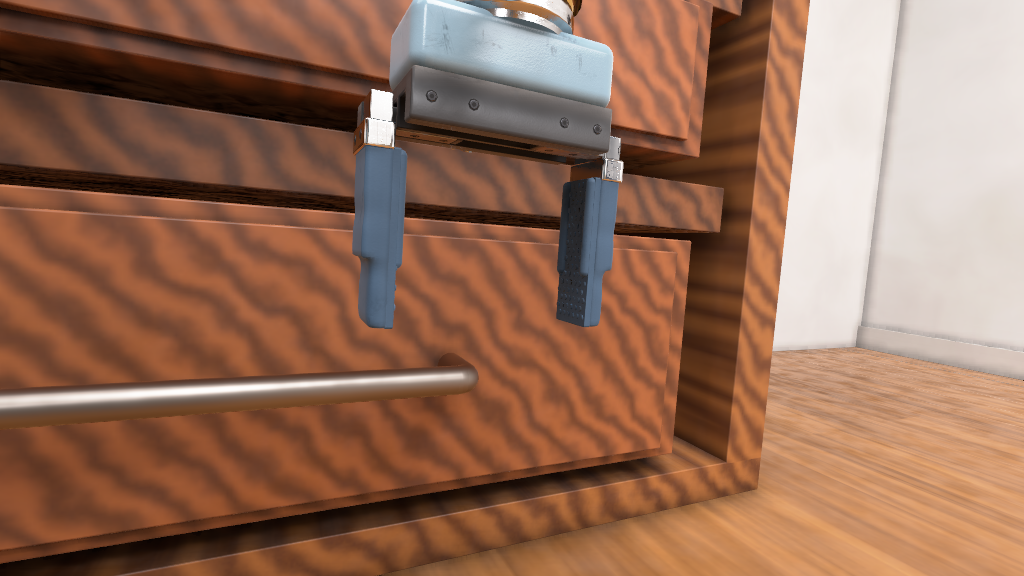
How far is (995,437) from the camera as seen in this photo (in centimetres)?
100.1

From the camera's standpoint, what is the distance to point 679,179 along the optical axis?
762 mm

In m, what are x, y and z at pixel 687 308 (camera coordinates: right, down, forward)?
(0.264, 0.031, 0.742)

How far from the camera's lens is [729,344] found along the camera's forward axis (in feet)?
2.206

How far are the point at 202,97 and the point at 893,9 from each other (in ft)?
8.070

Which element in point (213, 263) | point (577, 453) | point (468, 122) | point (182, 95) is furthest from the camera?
point (577, 453)

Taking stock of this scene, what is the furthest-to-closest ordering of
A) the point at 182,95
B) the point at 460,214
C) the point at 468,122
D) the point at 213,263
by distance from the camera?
1. the point at 460,214
2. the point at 182,95
3. the point at 213,263
4. the point at 468,122

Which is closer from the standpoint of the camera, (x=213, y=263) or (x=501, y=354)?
(x=213, y=263)

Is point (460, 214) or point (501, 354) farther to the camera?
point (460, 214)

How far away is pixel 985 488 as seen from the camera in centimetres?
75.8

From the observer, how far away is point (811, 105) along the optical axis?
1.768m

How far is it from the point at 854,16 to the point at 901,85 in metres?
0.345

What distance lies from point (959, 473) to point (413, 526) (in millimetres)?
894

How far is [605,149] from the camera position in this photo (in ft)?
0.758

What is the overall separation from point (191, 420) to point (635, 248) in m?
0.459

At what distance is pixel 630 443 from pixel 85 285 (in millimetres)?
533

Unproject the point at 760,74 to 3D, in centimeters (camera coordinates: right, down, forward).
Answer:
(32.1, -27.6, 63.7)

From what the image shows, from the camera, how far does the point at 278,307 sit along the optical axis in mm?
405

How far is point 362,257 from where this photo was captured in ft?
0.658

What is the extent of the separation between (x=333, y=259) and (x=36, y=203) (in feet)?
0.646

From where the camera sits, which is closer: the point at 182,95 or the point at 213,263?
the point at 213,263

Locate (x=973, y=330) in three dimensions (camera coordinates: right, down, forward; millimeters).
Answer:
(1596, 147, 1706)

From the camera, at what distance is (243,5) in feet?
1.226
